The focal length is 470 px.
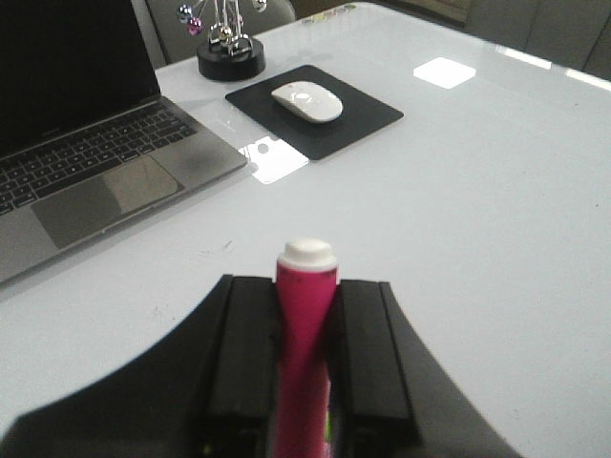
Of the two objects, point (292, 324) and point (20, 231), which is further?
point (20, 231)

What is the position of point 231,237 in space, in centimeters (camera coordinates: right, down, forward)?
(-7.5, 2.9, 46.9)

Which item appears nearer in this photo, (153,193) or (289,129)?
(153,193)

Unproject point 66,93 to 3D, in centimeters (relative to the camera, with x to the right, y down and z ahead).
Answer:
(-29.8, -14.2, 58.6)

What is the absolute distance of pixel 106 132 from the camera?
0.597 meters

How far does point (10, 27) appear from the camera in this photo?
0.522m

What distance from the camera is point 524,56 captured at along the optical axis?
0.759 meters

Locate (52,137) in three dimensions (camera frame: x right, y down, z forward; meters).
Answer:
(-0.317, -0.087, 0.589)

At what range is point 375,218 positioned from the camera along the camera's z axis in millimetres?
486

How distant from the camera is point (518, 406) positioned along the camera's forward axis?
34.0cm

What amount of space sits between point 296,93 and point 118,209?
0.915ft

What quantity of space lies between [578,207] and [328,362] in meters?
0.479

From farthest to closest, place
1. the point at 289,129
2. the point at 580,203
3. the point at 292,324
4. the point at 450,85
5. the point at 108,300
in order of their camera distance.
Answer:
1. the point at 450,85
2. the point at 289,129
3. the point at 580,203
4. the point at 108,300
5. the point at 292,324

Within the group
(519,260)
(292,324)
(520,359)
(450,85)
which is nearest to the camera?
(292,324)

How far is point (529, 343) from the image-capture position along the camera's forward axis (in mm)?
378

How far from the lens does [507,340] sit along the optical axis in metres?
0.380

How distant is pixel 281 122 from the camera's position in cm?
62.3

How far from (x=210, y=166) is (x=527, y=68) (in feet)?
1.689

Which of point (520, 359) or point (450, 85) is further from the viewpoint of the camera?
point (450, 85)

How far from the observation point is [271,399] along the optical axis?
8.1 centimetres

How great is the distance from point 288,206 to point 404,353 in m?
0.417

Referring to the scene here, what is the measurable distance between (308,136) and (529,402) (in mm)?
378

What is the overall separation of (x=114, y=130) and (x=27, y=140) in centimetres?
10.1
